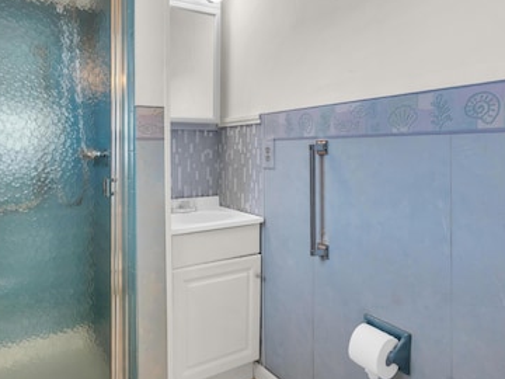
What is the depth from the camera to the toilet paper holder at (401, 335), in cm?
126.3
